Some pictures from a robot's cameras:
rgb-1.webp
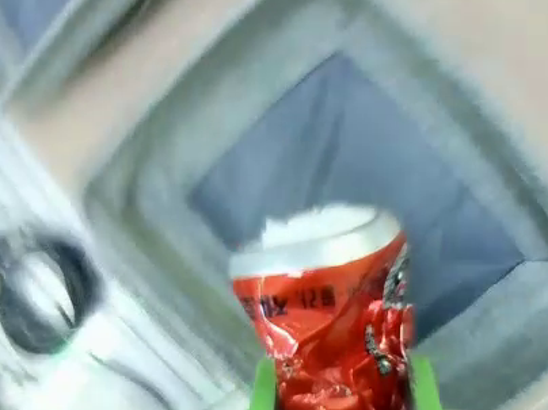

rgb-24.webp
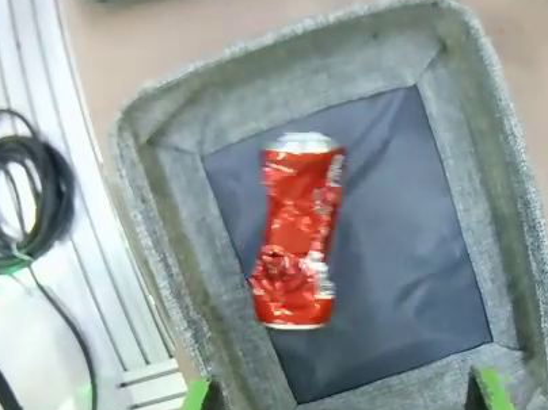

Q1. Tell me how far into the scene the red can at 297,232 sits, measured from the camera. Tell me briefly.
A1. Approximately 30.3 cm.

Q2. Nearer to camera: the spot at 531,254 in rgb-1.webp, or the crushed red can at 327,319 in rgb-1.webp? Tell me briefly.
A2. The crushed red can at 327,319 in rgb-1.webp, it seems.

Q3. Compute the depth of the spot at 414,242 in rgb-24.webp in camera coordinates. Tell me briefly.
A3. Depth: 33.6 cm.

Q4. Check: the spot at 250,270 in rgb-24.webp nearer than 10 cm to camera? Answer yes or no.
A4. no

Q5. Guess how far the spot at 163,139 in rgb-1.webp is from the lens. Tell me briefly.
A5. About 32.9 cm.

